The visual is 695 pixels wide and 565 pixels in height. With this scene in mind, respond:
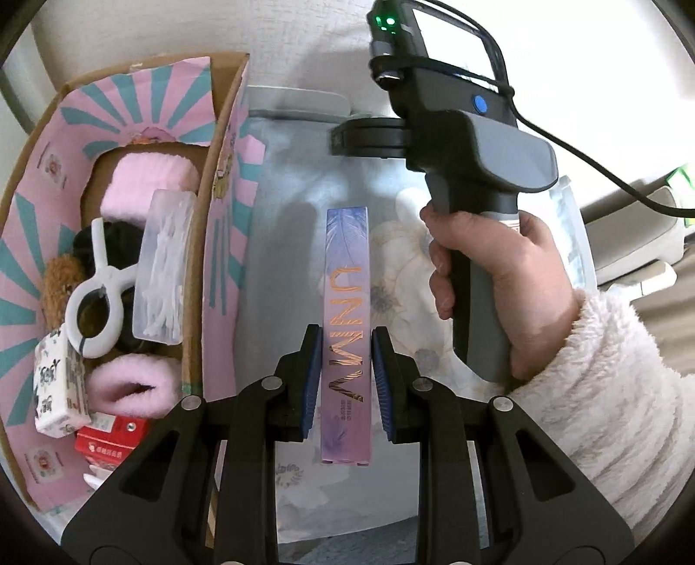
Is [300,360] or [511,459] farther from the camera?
[300,360]

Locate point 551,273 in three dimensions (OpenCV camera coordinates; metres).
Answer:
(0.113, -0.006, 0.116)

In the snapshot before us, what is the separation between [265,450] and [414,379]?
53mm

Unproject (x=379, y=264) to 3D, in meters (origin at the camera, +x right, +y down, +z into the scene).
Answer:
(0.030, -0.019, 0.245)

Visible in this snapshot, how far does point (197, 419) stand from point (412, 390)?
66 millimetres

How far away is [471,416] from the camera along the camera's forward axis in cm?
6.7

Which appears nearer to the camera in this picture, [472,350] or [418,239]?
[472,350]

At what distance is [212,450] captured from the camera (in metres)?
0.062

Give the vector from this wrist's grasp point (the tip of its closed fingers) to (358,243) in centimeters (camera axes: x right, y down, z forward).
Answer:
(0.6, -5.5, 0.0)

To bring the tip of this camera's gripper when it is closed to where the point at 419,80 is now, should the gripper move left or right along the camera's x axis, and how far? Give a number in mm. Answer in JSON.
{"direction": "right", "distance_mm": 41}

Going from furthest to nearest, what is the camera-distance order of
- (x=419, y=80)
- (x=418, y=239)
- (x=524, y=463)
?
(x=418, y=239)
(x=419, y=80)
(x=524, y=463)

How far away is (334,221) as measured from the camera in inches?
5.41

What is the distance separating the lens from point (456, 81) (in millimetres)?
117

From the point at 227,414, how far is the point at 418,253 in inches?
8.85

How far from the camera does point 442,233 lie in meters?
0.138

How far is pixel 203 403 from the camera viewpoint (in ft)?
0.226

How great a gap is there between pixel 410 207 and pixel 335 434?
0.230 meters

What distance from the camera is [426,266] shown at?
0.831ft

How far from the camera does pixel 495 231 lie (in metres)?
0.117

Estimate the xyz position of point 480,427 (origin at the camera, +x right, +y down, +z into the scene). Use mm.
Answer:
(40, 42, 64)

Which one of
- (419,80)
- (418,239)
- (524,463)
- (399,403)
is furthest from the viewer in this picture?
(418,239)

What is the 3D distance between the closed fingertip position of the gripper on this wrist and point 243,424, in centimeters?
7.5

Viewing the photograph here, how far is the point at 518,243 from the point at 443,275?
0.191ft

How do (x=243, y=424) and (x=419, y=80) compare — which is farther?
(x=419, y=80)

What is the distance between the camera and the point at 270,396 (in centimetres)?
7.3

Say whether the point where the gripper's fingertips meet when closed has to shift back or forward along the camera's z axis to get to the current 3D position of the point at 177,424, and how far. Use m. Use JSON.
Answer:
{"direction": "back", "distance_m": 0.073}

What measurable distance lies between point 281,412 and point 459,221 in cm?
11.9
